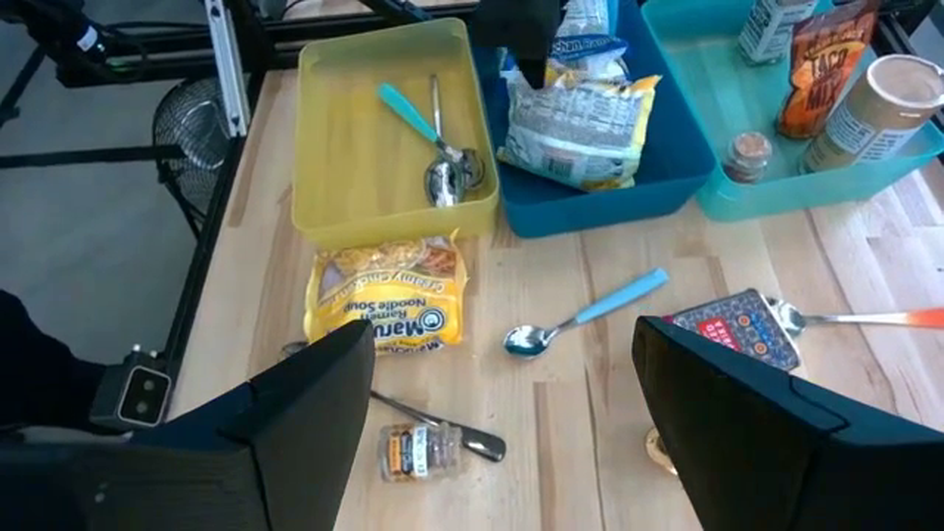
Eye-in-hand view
fingertip-to-yellow ramen packet at pixel (391, 282) lateral offset - 8 cm to the left
gripper advance to level with the spoon at pixel (528, 338) - 26 cm
the spoon at pixel (528, 338) left-right relation to gripper - Right
distance camera to the yellow ramen packet at pixel (391, 282) - 40 cm
